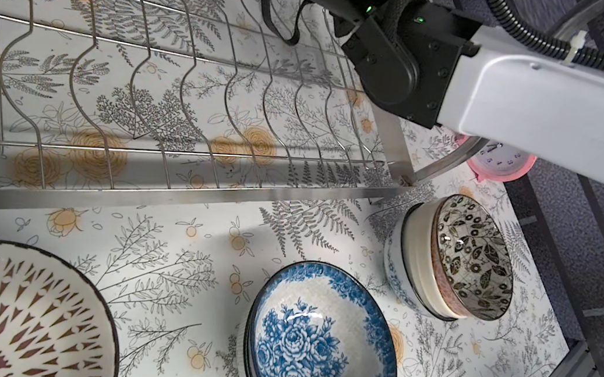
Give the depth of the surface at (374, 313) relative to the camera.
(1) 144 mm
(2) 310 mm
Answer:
2
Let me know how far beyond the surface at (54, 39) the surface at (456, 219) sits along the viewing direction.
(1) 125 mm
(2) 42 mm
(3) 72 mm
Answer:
1
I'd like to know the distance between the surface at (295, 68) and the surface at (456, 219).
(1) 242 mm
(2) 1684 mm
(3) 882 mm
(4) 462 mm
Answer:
1
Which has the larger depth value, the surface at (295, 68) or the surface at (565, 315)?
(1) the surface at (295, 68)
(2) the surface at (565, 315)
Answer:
2
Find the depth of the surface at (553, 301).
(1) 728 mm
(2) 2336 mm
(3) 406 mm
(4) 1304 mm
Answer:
1
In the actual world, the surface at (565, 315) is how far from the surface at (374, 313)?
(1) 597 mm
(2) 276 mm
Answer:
1
